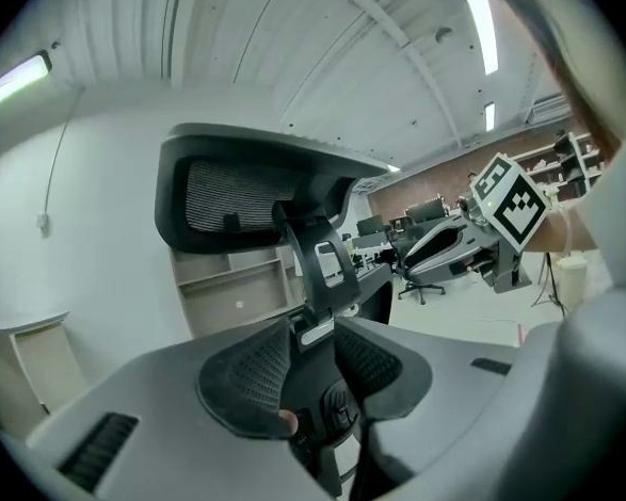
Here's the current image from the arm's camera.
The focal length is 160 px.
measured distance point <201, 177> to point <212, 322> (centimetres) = 99.7
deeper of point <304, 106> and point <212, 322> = point <304, 106>
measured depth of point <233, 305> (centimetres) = 93.6
